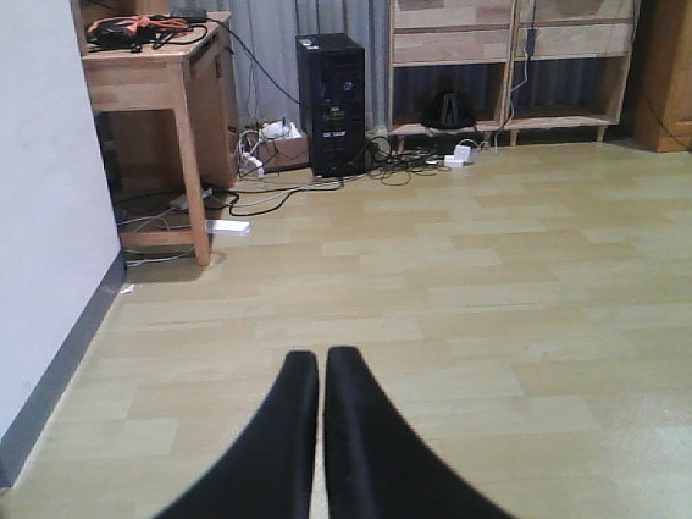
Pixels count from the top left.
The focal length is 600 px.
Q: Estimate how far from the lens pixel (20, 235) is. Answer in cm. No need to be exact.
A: Depth: 133 centimeters.
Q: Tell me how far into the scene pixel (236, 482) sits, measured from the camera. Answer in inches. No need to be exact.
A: Pixel (236, 482) sits about 3 inches away.
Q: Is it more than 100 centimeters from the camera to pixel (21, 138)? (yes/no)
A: yes
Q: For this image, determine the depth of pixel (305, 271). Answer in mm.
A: Depth: 2058 millimeters.
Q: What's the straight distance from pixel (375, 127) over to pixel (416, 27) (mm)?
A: Somewhere around 721 millimeters.
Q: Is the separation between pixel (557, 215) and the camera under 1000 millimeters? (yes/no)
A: no
